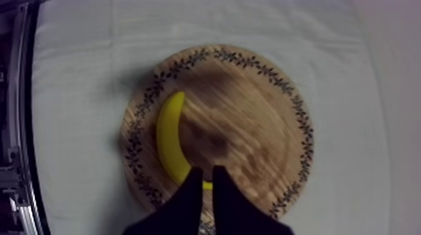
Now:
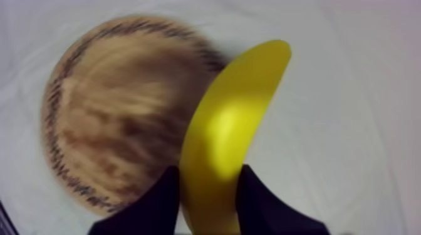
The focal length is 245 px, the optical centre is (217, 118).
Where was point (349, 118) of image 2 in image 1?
[374, 200]
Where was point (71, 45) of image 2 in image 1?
[189, 49]
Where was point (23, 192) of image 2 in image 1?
[71, 166]
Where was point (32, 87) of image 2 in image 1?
[130, 67]
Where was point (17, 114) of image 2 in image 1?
[100, 85]
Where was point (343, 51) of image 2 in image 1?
[387, 145]
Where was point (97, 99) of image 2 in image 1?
[197, 111]
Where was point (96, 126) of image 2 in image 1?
[187, 136]
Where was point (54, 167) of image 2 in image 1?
[124, 157]
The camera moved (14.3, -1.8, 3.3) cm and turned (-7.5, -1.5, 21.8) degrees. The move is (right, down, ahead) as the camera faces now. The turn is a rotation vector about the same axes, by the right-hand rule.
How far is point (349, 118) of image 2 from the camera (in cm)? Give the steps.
Same point in image 1: (374, 200)
Lens distortion: too large to triangulate
Depth by eye ≈ 39.4 cm
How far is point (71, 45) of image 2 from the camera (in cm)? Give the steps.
Same point in image 1: (189, 49)
Lens distortion: too large to triangulate
Depth by eye ≈ 30.9 cm
